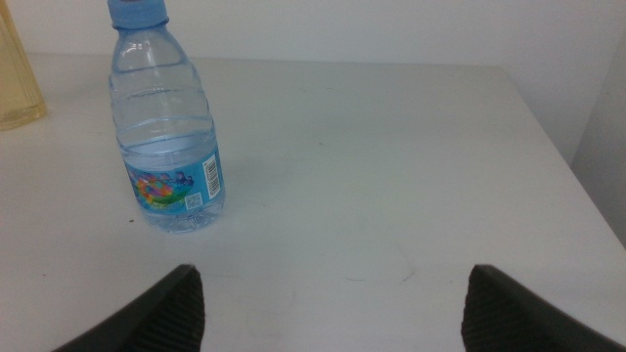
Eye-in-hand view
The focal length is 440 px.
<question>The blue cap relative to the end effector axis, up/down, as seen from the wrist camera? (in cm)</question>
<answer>6.8 centimeters up.</answer>
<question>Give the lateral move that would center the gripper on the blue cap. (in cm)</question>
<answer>10.0 centimeters left.</answer>
